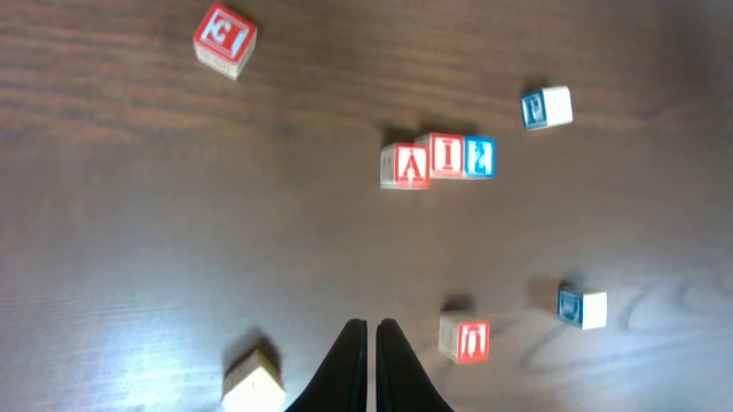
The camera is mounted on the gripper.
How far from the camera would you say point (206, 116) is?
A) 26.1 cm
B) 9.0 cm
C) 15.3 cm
A)
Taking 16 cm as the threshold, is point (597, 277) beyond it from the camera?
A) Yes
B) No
A)
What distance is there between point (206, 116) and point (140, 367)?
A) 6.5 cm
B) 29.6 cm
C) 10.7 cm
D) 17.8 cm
D)
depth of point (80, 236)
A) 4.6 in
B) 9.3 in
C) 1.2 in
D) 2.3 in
B)
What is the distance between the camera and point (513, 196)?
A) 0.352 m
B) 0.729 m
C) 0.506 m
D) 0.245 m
A)
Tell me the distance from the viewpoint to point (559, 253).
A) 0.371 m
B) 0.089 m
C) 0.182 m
A)
